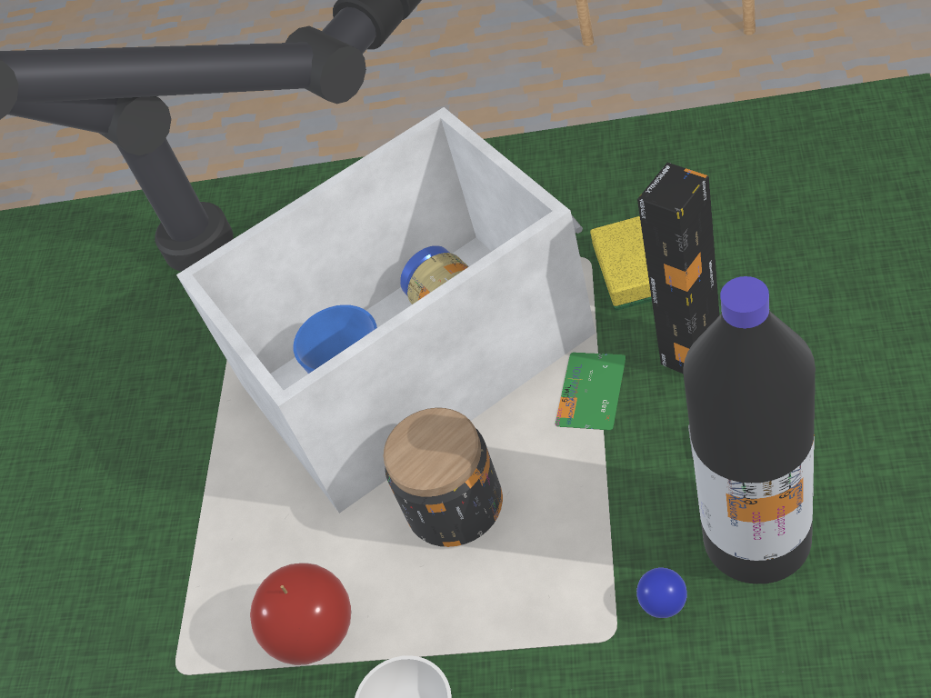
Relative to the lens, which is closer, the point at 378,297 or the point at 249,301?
the point at 249,301

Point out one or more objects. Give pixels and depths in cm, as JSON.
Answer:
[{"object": "ball", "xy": [661, 593], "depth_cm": 95.0}, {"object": "sponge", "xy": [623, 262], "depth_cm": 118.2}]

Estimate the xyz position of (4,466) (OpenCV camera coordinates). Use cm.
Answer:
(-46.8, 11.9, 122.7)

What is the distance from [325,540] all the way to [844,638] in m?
0.450

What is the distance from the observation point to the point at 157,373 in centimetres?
126.2

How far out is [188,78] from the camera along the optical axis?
1177 millimetres

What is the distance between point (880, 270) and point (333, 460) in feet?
1.787

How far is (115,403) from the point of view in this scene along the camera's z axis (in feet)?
4.095

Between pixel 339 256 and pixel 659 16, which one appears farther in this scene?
pixel 659 16

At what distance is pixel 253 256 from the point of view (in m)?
1.121

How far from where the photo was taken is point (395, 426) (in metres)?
1.078

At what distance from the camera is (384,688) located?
0.979 metres

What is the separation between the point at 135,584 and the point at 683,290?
56.0cm

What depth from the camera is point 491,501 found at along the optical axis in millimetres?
1038

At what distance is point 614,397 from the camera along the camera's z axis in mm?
1119

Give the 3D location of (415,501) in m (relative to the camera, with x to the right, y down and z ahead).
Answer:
(-0.042, 0.126, 1.001)

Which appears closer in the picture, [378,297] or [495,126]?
[378,297]

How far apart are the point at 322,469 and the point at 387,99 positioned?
2034mm
